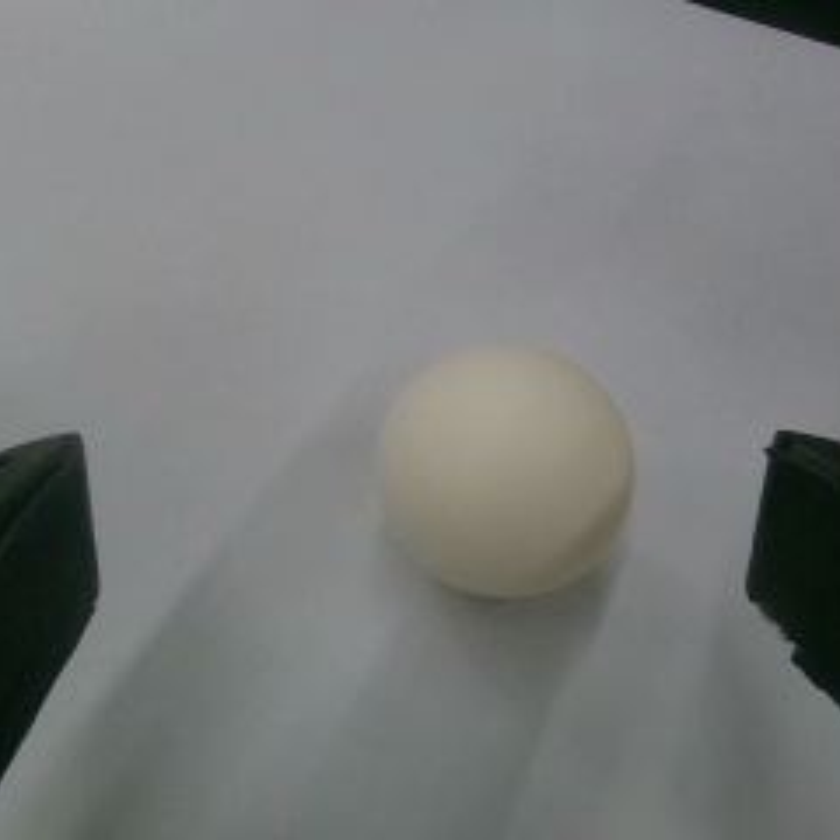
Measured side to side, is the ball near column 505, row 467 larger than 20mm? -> yes
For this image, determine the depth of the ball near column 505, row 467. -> 10.5cm from the camera.
